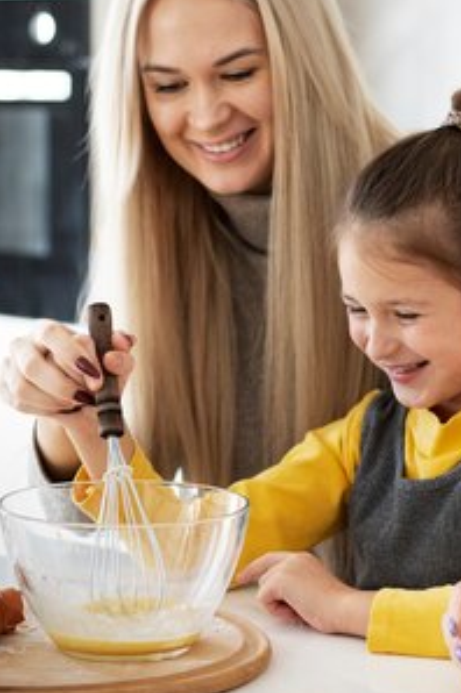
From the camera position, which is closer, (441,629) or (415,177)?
(441,629)

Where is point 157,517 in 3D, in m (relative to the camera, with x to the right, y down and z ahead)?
(-0.06, 0.15, 1.59)

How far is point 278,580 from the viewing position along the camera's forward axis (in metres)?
1.53

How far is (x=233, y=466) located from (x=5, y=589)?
659 mm

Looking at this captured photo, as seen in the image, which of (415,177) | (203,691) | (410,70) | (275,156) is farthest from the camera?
(410,70)

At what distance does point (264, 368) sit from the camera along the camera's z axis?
203 centimetres

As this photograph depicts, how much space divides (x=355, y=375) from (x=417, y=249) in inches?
13.0

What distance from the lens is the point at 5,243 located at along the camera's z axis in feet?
11.6

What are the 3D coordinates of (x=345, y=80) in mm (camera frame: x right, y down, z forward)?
(125, -287, 2049)

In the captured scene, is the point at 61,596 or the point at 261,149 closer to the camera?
the point at 61,596

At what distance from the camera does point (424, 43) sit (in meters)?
3.83

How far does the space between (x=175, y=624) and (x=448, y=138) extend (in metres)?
0.58

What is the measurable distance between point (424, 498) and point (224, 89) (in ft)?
1.78

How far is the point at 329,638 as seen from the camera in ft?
4.86

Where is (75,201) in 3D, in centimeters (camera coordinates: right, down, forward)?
(-28, -26, 343)

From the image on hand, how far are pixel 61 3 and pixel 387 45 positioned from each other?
804 millimetres

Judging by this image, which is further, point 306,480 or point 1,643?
point 306,480

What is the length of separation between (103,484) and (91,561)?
25 cm

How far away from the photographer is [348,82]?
6.74 feet

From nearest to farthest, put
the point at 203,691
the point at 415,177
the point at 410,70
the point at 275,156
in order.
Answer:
the point at 203,691 < the point at 415,177 < the point at 275,156 < the point at 410,70

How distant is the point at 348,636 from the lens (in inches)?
58.5

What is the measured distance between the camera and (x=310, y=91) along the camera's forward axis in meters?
2.01

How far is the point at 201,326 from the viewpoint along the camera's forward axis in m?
2.07
